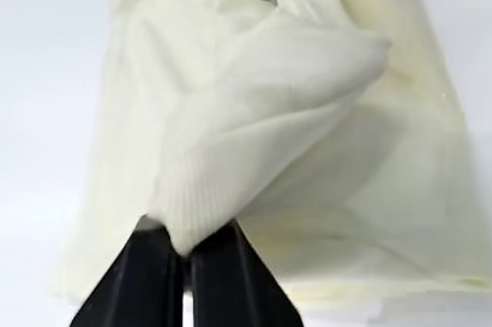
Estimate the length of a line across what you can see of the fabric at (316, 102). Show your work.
Actual size ≈ 25.4 cm
Endpoints: (103, 102), (456, 102)
Size in the image = 456 - 103 = 353 px
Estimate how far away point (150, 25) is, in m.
0.302
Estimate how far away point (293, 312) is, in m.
0.063
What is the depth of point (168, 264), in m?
0.066
